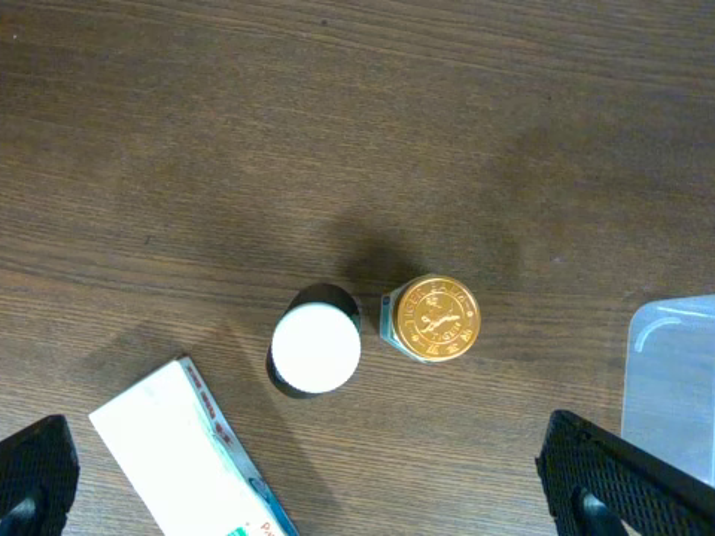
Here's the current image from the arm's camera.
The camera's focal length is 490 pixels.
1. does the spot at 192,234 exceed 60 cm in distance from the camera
no
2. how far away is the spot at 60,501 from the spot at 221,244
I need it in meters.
0.195 m
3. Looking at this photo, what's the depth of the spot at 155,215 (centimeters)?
26.9 cm
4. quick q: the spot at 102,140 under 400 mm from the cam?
yes
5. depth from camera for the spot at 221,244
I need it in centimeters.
27.1 cm
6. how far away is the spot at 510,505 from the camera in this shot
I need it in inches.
10.6 in
